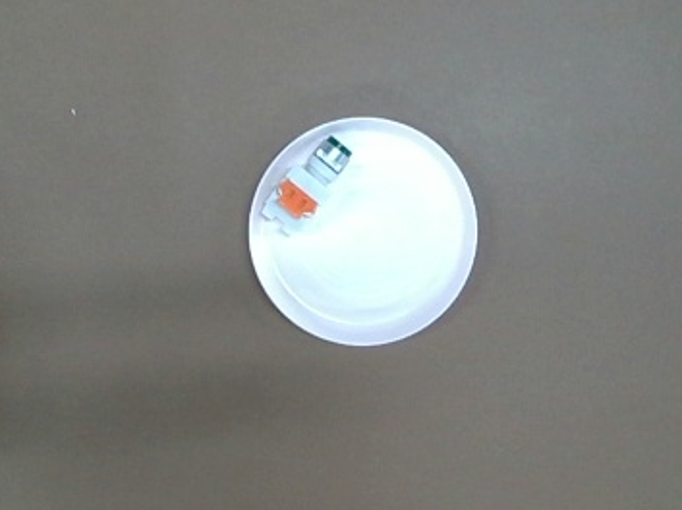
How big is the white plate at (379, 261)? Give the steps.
True size ≈ 18.3 cm
Opposite edges: (363, 118), (363, 344)
Size in pixels = 344 − 118 = 226 px
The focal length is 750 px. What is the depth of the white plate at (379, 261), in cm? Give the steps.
Depth = focal length × true size ÷ size in pixels = 750 × 18.3 ÷ 226 = 60.7 cm
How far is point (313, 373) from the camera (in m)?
0.634
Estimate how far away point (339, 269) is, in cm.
62.3
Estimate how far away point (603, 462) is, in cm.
63.8
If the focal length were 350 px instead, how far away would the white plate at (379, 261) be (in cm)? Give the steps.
Depth = focal length × true size ÷ size in pixels = 350 × 18.3 ÷ 226 = 28.3 cm
